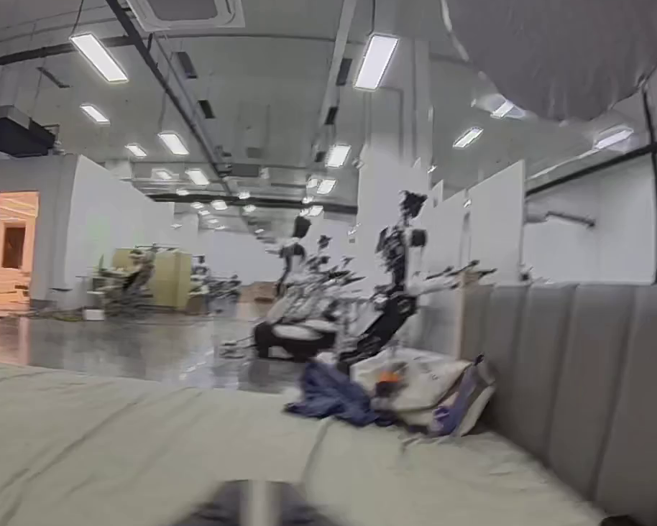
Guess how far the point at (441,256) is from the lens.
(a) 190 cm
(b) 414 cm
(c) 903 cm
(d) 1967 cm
b
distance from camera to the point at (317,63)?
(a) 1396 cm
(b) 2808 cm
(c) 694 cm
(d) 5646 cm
c
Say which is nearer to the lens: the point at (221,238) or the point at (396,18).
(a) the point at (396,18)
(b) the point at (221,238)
a
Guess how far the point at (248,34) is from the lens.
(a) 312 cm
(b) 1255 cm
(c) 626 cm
c
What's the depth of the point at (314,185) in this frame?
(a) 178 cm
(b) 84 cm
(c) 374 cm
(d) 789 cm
d
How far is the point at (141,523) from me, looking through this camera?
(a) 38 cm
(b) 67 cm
a
